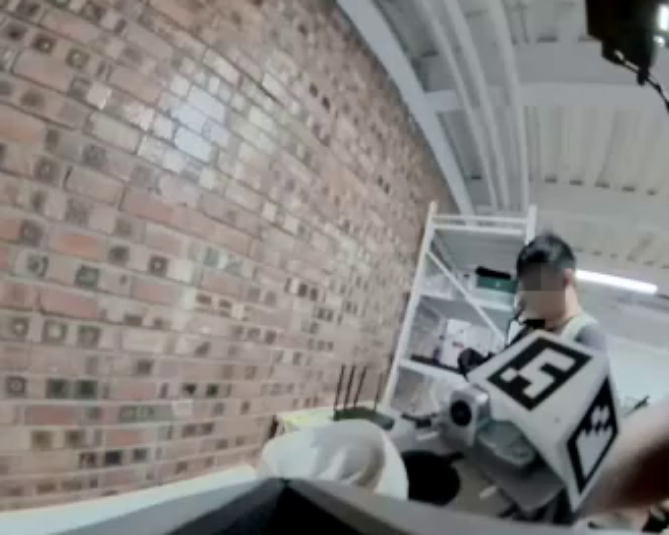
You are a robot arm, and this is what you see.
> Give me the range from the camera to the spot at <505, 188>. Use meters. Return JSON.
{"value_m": 2.895}
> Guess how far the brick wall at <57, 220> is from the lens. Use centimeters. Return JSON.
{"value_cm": 44.0}
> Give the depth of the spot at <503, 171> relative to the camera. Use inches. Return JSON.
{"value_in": 104.5}
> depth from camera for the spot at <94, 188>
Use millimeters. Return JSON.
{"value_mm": 499}
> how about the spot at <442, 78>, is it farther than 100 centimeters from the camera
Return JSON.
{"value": true}
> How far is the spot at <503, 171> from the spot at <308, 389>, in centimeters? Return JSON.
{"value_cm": 256.0}
